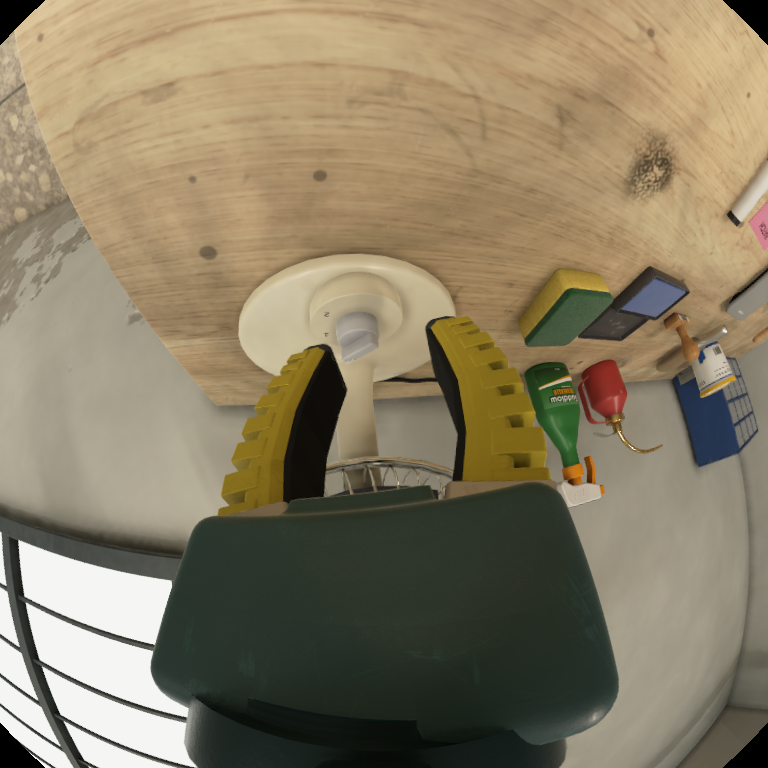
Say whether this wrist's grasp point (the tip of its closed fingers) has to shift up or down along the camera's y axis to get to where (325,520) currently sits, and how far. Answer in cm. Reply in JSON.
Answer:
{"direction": "down", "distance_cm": 3.4}

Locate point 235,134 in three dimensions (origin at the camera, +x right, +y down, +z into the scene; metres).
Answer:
(-0.076, -0.127, 0.108)

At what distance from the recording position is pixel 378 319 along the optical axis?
22.5 centimetres

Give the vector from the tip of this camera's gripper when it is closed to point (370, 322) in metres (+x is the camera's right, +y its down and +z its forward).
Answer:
(-0.009, -0.034, 0.072)

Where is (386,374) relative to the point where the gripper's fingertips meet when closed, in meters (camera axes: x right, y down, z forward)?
(0.003, -0.001, 0.204)

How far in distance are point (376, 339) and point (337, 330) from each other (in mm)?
30

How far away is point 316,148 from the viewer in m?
0.127

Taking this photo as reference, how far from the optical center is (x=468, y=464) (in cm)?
6.7

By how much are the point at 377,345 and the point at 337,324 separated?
34mm

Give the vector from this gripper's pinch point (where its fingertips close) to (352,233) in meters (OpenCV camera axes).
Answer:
(-0.021, -0.091, 0.048)

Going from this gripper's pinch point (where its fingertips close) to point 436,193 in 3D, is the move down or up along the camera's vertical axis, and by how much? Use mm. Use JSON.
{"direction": "up", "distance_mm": 108}

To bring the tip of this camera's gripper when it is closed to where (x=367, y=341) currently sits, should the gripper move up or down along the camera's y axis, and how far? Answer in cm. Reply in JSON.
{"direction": "up", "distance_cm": 1.9}

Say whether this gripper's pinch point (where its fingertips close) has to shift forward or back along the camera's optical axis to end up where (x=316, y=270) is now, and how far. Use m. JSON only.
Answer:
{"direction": "forward", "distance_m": 0.058}

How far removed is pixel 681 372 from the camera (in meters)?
0.629

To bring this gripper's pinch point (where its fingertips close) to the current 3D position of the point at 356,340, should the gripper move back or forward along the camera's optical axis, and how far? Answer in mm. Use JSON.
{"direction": "forward", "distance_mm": 75}

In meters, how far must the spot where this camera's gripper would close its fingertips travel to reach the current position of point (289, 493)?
0.080

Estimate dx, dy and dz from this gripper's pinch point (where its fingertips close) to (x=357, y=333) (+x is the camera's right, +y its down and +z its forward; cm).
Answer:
(-1.8, -2.5, 7.0)

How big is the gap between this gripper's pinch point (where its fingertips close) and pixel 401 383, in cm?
30.2

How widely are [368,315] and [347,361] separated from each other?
3.6 cm

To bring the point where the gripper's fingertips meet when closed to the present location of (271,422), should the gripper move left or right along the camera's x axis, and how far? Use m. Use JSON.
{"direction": "left", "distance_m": 0.037}
